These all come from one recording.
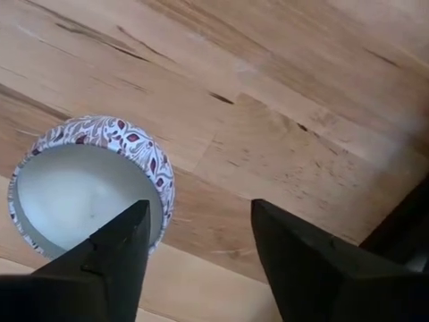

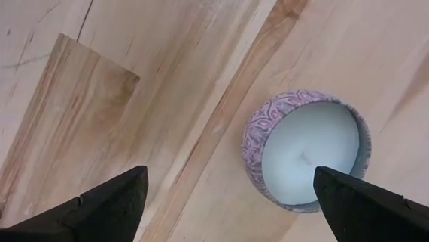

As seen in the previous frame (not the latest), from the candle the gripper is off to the right.
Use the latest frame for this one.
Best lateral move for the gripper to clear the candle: left.
